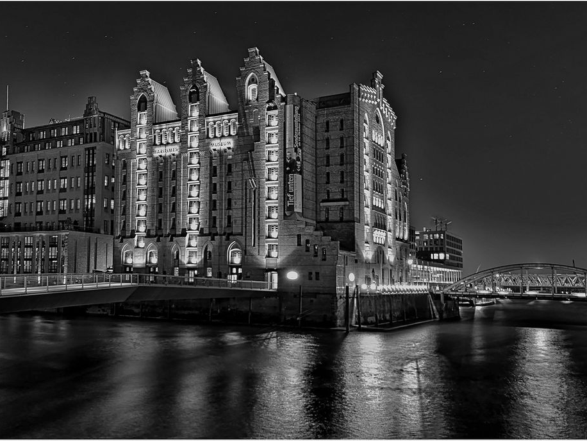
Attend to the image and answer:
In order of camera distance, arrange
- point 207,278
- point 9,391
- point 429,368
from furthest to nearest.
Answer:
point 207,278 → point 429,368 → point 9,391

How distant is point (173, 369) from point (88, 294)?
34.5 feet

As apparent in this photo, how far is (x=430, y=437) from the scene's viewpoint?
34575 millimetres

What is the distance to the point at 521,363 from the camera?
193ft

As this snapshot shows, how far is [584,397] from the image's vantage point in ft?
146

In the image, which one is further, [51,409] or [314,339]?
[314,339]

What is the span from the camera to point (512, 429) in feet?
120

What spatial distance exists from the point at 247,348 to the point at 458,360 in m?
23.5

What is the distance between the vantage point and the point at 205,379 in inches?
1944

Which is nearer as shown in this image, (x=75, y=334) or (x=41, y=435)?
(x=41, y=435)

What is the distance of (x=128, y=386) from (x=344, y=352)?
1010 inches

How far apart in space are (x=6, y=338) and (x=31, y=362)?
19.6 meters

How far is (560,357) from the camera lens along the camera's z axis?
63.1m

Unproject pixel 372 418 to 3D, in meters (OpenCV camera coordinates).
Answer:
(5.36, 13.36, 38.62)

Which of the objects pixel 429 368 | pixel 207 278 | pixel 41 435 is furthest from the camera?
pixel 207 278

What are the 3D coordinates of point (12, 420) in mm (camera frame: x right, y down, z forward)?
(-17980, 12805, 36661)

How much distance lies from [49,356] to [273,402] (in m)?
29.2

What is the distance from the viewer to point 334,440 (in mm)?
34233

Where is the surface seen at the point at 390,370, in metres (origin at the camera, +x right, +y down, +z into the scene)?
(9.19, 14.21, 54.04)

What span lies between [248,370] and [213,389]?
310 inches

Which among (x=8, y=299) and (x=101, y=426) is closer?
(x=101, y=426)

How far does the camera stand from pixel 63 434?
112ft

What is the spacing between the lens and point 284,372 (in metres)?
52.6
